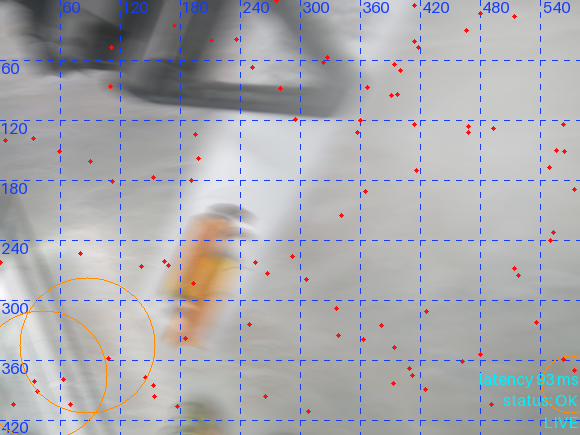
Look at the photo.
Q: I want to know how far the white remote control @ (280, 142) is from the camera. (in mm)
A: 173 mm
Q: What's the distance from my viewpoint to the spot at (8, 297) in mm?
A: 336 mm
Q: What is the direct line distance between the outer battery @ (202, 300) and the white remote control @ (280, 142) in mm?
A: 76 mm
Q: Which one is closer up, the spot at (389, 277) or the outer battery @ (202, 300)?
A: The outer battery @ (202, 300)
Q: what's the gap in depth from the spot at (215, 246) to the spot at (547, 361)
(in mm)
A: 184 mm
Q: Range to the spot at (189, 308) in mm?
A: 189 mm
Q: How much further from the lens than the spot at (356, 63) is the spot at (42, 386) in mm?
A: 170 mm
